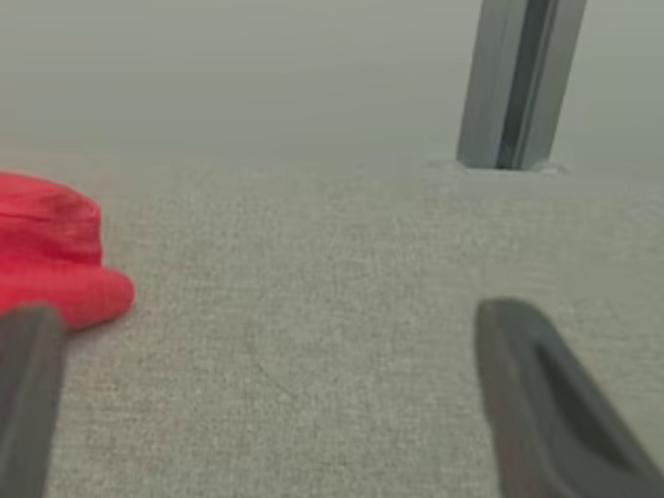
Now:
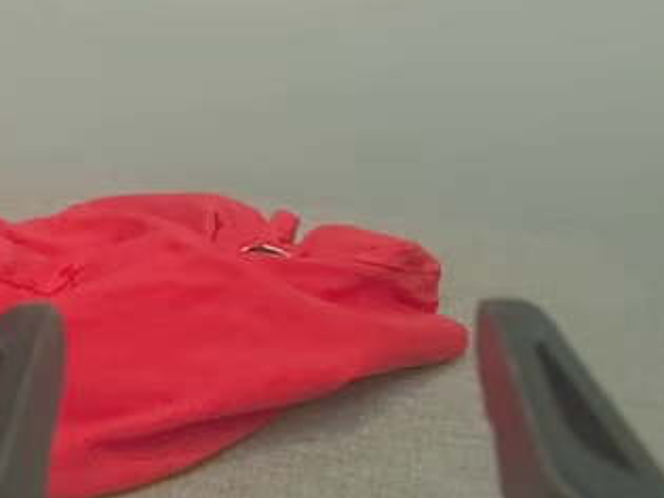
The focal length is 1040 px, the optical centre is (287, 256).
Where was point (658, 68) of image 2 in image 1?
out of view
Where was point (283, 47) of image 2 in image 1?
out of view
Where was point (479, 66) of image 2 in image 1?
out of view
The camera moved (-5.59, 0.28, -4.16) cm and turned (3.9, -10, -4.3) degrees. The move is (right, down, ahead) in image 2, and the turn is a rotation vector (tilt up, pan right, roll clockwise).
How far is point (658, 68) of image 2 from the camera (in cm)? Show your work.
Same point in image 1: out of view, so can't triangulate
Depth: about 71.6 cm
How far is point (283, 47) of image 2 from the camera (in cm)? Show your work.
Same point in image 1: out of view, so can't triangulate
Depth: about 77.0 cm
